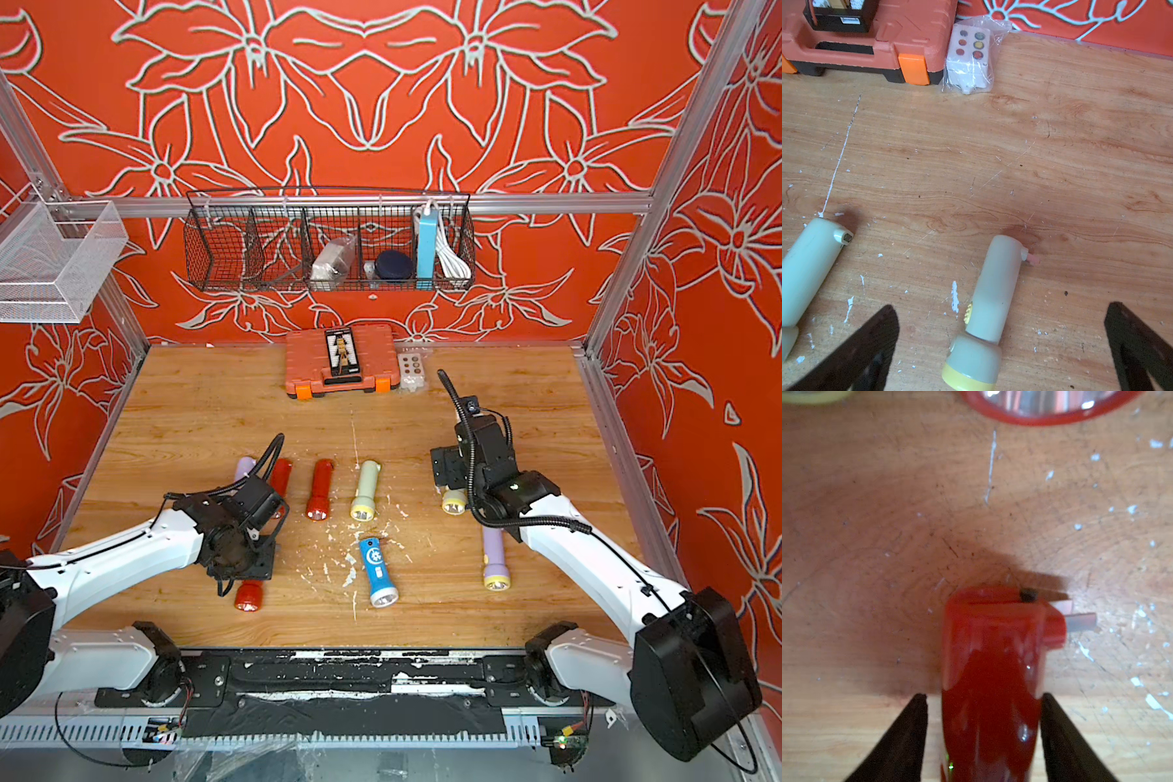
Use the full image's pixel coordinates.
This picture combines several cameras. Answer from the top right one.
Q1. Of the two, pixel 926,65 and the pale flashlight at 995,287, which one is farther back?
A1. Pixel 926,65

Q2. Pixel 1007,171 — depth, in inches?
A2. 11.3 in

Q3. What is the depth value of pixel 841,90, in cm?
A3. 34.5 cm

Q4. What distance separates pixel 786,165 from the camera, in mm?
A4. 301 mm

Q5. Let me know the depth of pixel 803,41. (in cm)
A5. 31.5 cm

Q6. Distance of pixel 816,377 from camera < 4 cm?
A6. No

